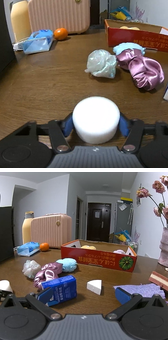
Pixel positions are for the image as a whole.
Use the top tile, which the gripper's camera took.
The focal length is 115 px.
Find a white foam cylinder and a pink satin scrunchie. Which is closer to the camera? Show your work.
White foam cylinder: at (96, 119), depth ~ 12.0 cm
Pink satin scrunchie: at (142, 70), depth ~ 20.2 cm
Depths: 12.0 < 20.2
Closer: white foam cylinder
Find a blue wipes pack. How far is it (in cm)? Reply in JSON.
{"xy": [38, 41], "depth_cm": 34.0}
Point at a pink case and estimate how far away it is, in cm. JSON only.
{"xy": [58, 12], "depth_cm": 42.7}
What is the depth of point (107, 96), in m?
0.20
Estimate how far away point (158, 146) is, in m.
0.06
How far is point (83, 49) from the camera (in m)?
0.37
